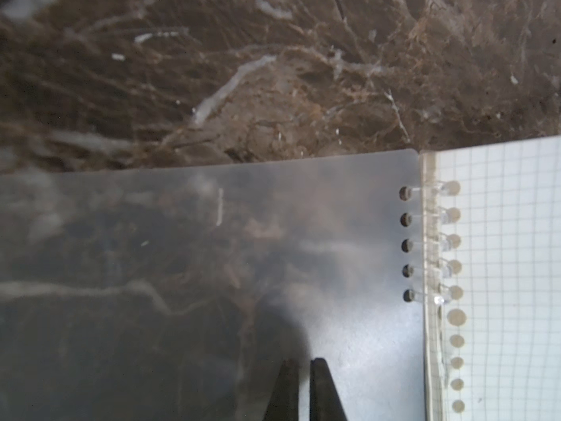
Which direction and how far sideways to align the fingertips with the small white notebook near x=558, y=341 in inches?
Roughly 3.9 inches to the right for the small white notebook near x=558, y=341.
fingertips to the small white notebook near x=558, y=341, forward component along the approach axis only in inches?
Approx. 0.4 inches.
